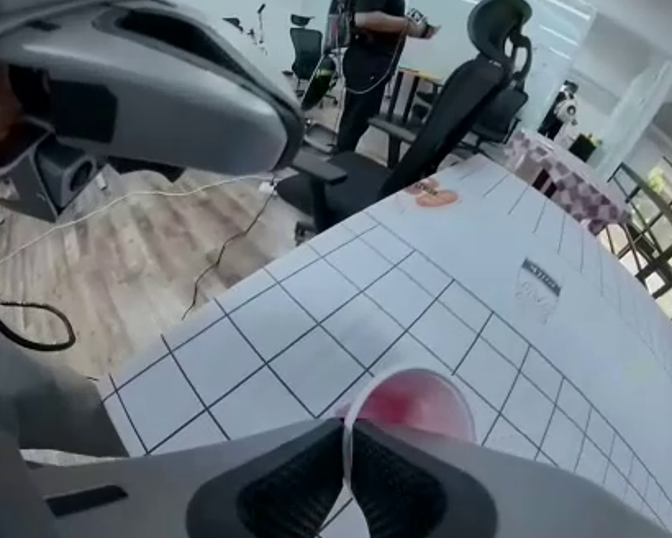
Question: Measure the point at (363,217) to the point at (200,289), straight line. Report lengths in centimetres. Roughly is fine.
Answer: About 106 cm.

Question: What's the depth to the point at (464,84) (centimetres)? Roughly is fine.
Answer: About 43 cm.

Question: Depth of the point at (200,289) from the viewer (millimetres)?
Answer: About 1159 mm.

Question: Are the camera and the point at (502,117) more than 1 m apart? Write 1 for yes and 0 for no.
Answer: 1

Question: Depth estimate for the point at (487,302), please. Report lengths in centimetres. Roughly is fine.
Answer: About 31 cm.

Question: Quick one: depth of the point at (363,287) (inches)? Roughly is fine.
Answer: About 12 in.

